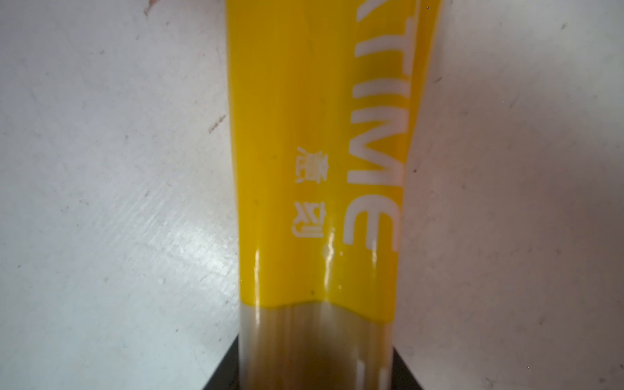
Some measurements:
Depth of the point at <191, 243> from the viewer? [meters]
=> That's 0.102 m.
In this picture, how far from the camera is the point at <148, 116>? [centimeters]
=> About 9.9 cm from the camera.
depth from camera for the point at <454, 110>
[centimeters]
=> About 10.3 cm.
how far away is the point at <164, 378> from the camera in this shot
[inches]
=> 4.1 in, roughly.
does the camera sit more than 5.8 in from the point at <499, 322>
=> No.
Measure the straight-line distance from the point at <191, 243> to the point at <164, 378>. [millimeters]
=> Around 59 mm, point to point.
